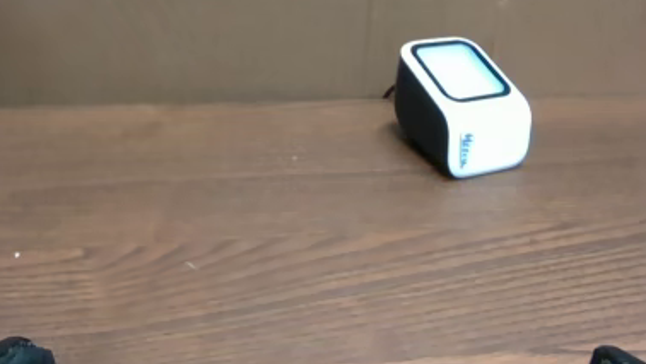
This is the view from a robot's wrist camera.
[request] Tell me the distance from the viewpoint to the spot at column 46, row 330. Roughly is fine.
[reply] 0.32 meters
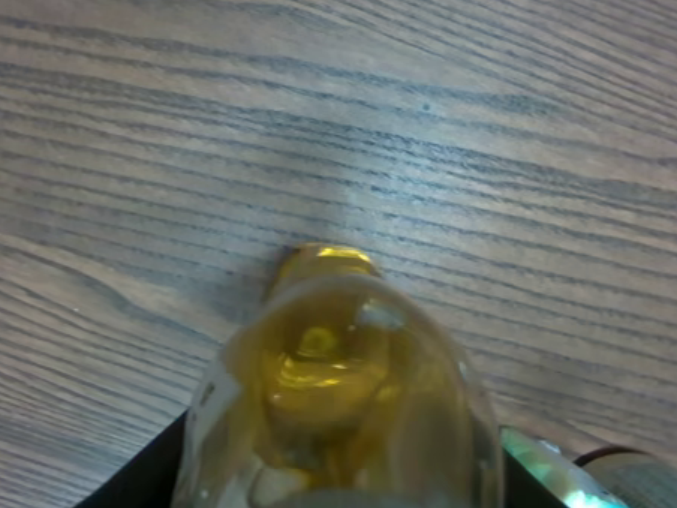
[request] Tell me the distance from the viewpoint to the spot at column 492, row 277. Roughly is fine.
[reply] 0.20 meters
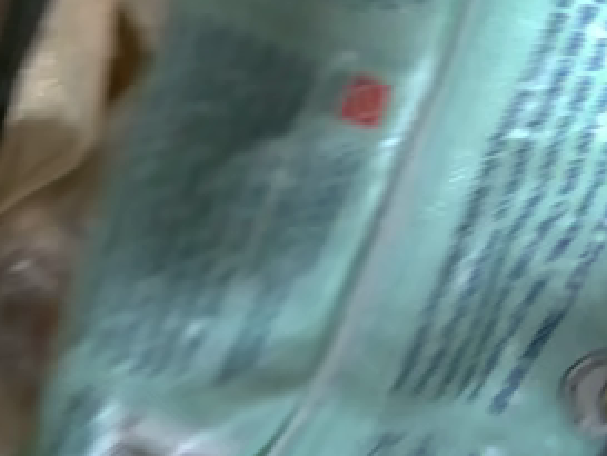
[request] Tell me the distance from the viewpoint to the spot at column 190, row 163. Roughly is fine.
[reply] 0.08 meters
